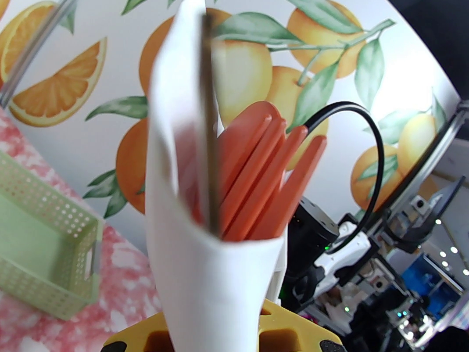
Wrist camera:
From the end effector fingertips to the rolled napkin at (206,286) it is 5cm.
